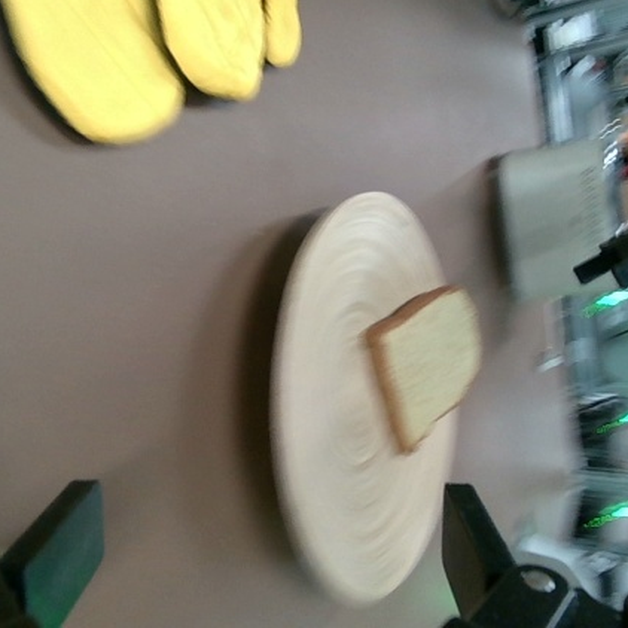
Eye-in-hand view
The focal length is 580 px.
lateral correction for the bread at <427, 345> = right
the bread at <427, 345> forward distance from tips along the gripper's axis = 32 centimeters
